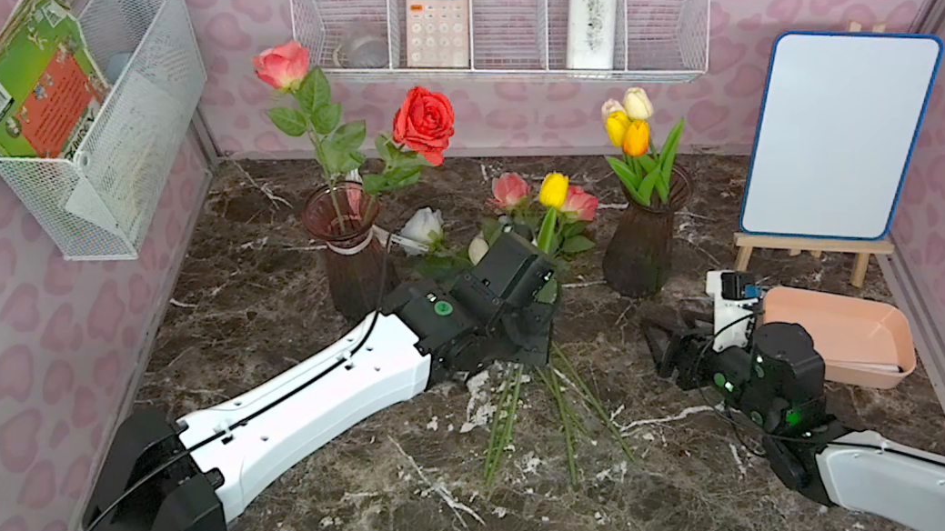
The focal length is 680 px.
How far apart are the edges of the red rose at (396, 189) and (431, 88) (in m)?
0.158
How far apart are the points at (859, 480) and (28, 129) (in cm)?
88.5
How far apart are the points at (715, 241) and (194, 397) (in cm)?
81.6
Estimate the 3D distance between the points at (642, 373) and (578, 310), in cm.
13.3
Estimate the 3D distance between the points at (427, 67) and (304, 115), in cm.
19.5
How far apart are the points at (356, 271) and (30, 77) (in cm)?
43.4
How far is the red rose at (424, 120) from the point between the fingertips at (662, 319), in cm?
40.4
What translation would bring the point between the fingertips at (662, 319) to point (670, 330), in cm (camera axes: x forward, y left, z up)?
-8.3, 1.0, 0.1
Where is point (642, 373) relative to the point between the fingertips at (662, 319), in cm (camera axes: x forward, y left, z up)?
7.6, 1.0, -8.8
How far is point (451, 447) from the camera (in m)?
0.894
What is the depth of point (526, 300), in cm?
62.5
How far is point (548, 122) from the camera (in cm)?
122.8
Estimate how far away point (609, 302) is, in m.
1.032
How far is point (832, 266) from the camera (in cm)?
107.1
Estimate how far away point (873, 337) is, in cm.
97.0
